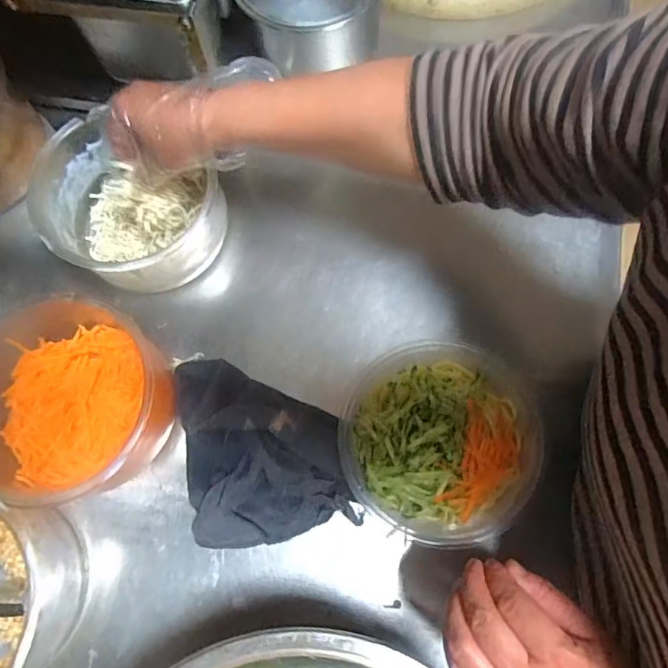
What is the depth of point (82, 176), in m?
0.472
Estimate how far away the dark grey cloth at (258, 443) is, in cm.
47.4
